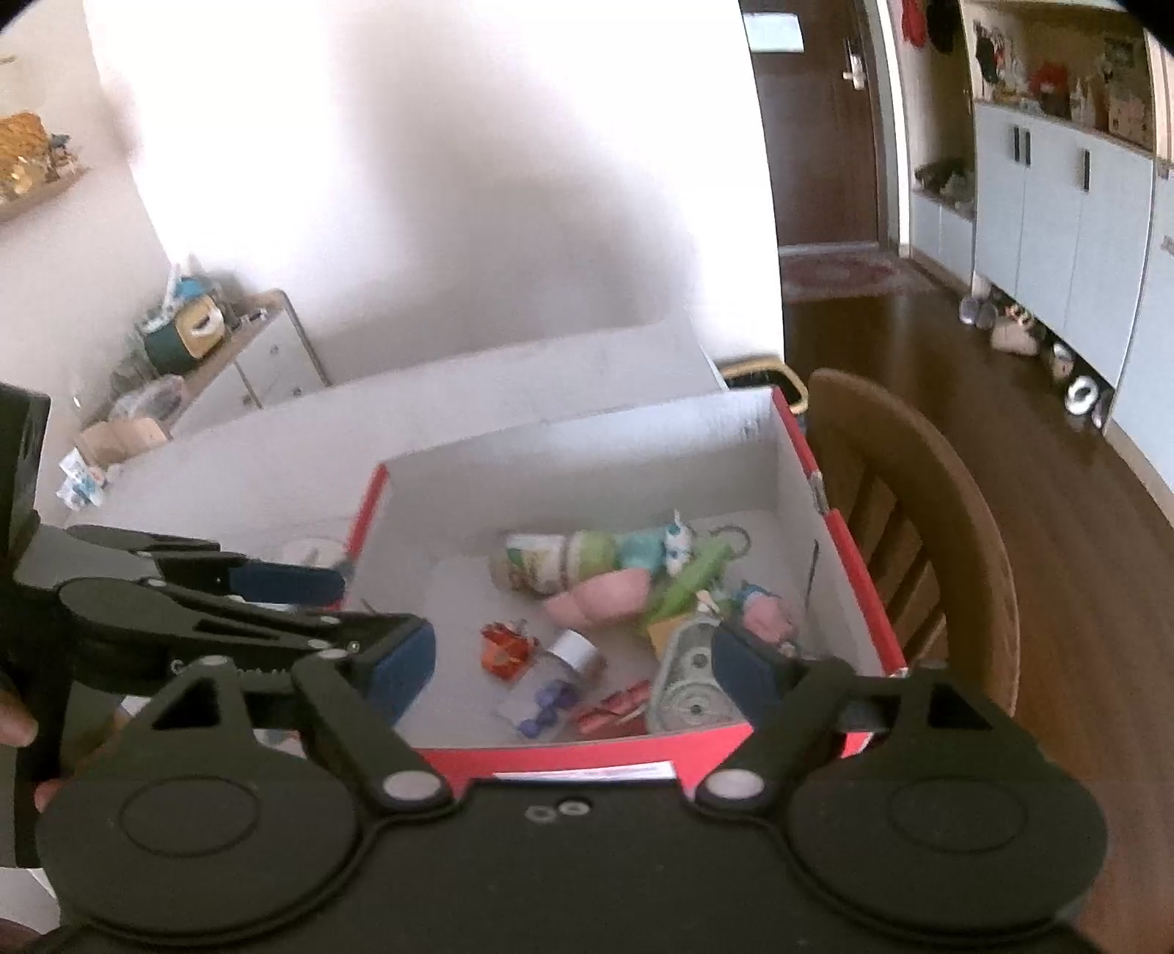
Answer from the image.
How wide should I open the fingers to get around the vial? roughly 3.4 centimeters
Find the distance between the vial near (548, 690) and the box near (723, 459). roughly 18.3 centimeters
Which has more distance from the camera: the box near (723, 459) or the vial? the box
